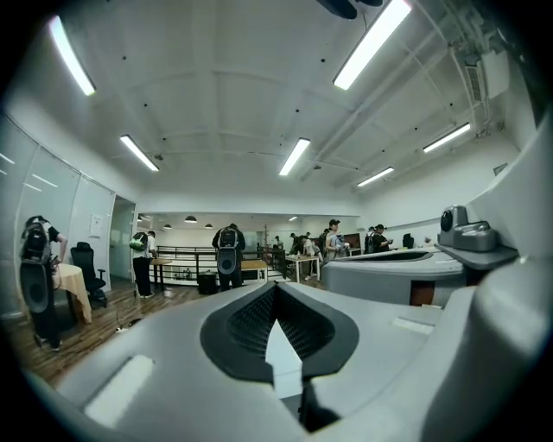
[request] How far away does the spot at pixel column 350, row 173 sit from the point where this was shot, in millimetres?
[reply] From the viewpoint of this photo, the spot at pixel column 350, row 173 is 4075 mm away.
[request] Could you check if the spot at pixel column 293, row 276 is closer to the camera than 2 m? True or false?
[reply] false
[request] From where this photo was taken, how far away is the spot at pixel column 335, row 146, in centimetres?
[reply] The depth of the spot at pixel column 335, row 146 is 270.3 cm.
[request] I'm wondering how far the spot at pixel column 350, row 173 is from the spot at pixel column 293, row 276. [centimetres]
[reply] The direct distance between the spot at pixel column 293, row 276 and the spot at pixel column 350, row 173 works out to 410.8 cm.
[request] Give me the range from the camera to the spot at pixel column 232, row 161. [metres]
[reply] From the lens, the spot at pixel column 232, row 161 is about 3.583 m away.
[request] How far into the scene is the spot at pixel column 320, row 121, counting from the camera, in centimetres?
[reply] In this image, the depth of the spot at pixel column 320, row 121 is roughly 227.3 cm.
